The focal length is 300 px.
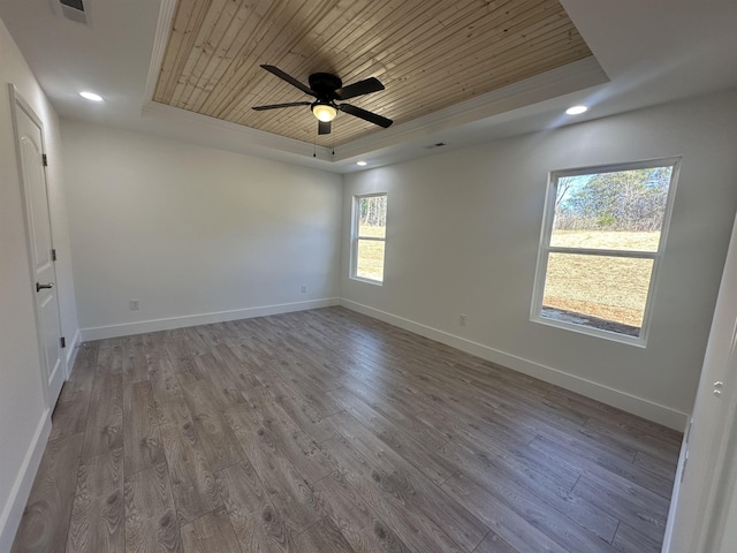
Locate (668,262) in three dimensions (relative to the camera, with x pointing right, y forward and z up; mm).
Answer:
(2339, 2332, 112)

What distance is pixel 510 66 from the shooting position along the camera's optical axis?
7.40 feet

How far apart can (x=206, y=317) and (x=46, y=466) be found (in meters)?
2.68

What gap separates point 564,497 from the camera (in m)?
1.70

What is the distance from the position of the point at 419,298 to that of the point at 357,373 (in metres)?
1.64

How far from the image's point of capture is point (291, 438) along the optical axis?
2.06 meters

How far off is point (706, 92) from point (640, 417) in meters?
2.49

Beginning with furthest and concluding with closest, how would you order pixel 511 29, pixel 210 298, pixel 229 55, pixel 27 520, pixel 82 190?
pixel 210 298 > pixel 82 190 > pixel 229 55 > pixel 511 29 > pixel 27 520

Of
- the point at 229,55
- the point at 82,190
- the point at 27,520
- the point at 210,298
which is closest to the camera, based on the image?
the point at 27,520

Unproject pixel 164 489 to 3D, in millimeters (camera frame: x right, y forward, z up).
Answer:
(-1110, 1624, -1154)

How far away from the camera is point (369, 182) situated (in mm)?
4961

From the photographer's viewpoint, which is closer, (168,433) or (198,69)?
(168,433)

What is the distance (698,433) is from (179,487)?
241cm

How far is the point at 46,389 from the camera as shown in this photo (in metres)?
2.02

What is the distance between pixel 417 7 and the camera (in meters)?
1.73

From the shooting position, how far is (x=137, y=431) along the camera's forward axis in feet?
6.73

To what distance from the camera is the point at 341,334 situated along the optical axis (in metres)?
4.12

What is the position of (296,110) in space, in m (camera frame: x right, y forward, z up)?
(-0.75, 3.12, 1.74)

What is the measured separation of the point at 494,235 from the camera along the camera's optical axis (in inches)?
133

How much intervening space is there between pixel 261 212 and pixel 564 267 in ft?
13.3

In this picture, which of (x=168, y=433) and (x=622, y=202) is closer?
(x=168, y=433)

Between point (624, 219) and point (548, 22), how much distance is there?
1722 millimetres

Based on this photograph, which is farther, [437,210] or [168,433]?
[437,210]
